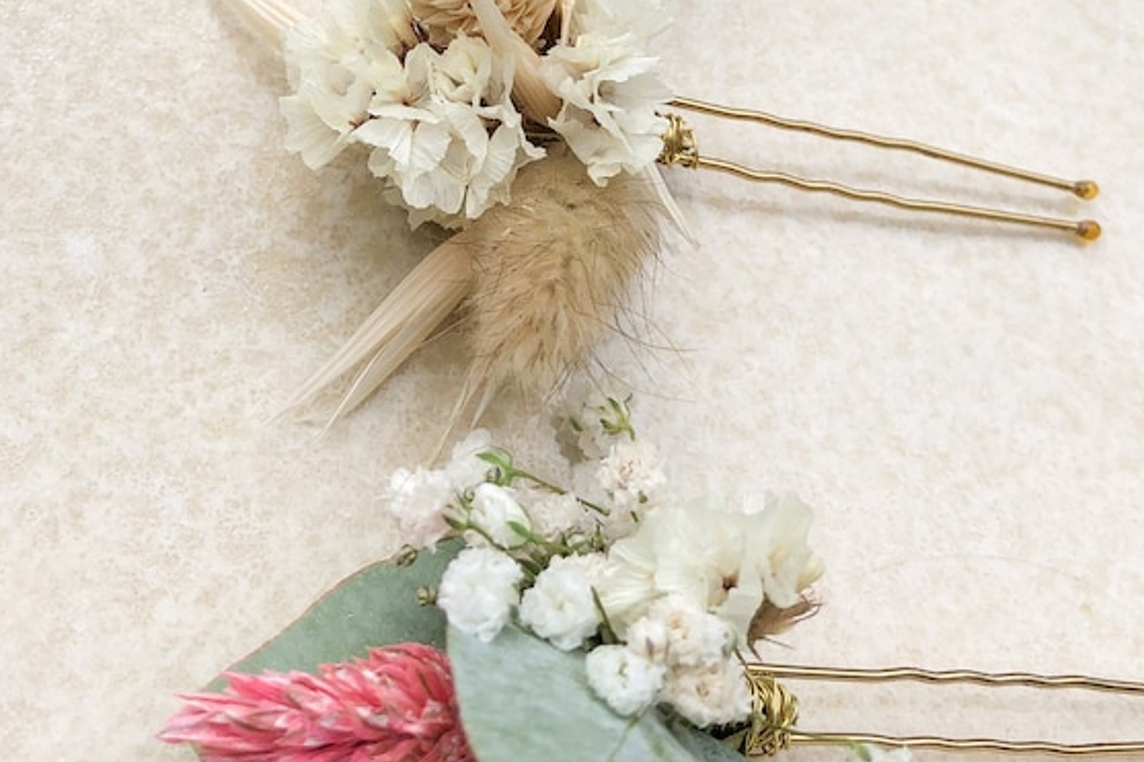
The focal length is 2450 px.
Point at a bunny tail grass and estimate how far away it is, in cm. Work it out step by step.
Pixel: (553, 274)
Edges: (479, 401), (627, 173)
Apparent span = sqrt((627 - 479)^2 + (401 - 173)^2) = 272 px
Actual span: about 3.0 cm
Depth = focal length * actual span / apparent span = 2450 * 3.0 / 272 = 27.0 cm
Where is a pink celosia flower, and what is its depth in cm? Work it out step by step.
Pixel: (337, 740)
Edges: (163, 732), (467, 744)
Apparent span = sqrt((467 - 163)^2 + (744 - 732)^2) = 304 px
Actual span: about 2.9 cm
Depth = focal length * actual span / apparent span = 2450 * 2.9 / 304 = 23.4 cm
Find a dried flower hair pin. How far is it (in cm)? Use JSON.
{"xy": [574, 738], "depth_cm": 23.2}
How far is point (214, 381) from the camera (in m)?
0.274
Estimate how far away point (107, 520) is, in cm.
26.4
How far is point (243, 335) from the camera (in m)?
0.277
